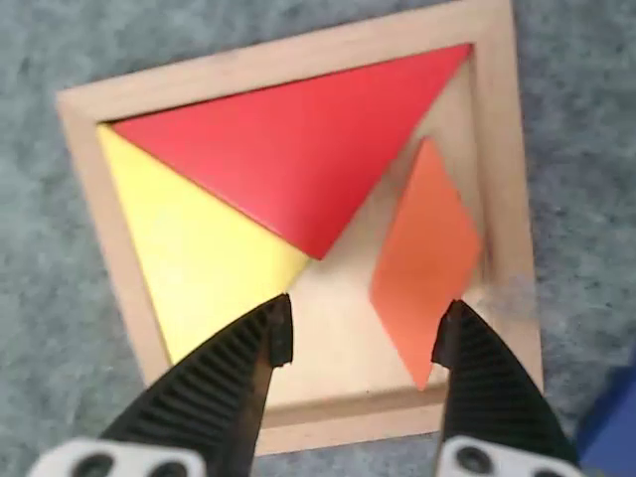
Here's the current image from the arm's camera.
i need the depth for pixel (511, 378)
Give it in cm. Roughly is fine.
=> About 9 cm.
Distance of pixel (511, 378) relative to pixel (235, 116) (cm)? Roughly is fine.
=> About 10 cm.
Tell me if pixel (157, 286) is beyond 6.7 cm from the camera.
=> Yep.
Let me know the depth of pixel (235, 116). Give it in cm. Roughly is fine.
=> About 13 cm.
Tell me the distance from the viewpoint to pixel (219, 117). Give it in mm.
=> About 133 mm.
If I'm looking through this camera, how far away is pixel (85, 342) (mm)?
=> About 159 mm.
